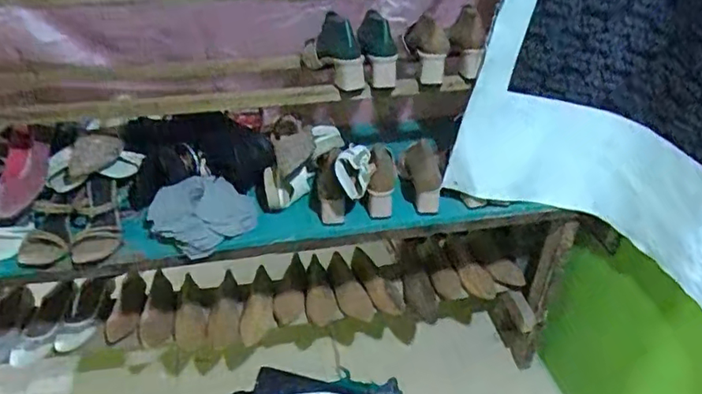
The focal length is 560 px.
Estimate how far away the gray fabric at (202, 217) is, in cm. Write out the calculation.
Endpoints: (145, 217), (258, 216)
Real span ≈ 22.1 cm
Apparent span = √((258 − 145)² + (217 − 216)²) = 113 px
Distance = focal length × real span ÷ apparent span = 560 × 22.1 ÷ 113 = 109.5 cm
